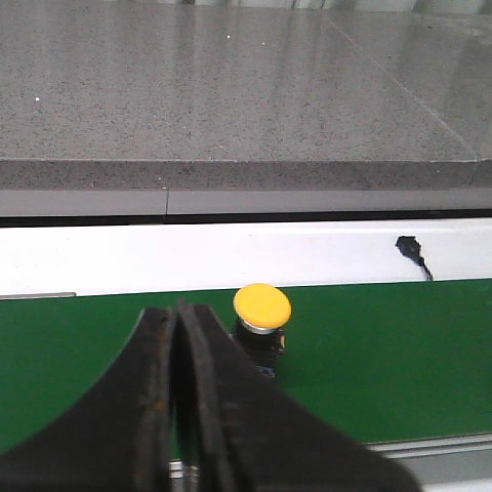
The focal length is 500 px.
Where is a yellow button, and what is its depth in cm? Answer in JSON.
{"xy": [261, 304], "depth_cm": 35.0}
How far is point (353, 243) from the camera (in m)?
0.622
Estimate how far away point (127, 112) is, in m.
0.654
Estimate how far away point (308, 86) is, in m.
0.759
